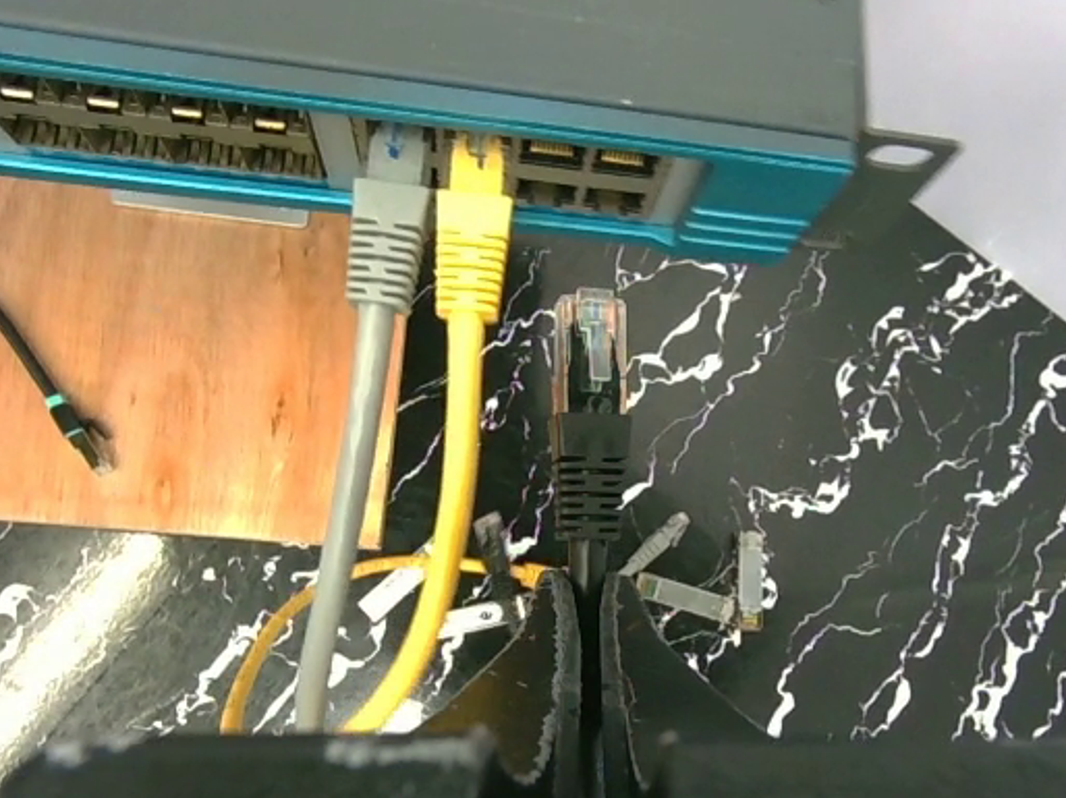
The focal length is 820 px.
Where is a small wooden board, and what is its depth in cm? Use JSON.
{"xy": [193, 332], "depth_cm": 42.2}
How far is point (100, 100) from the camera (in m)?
0.142
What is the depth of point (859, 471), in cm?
49.4
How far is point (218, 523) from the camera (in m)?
0.409
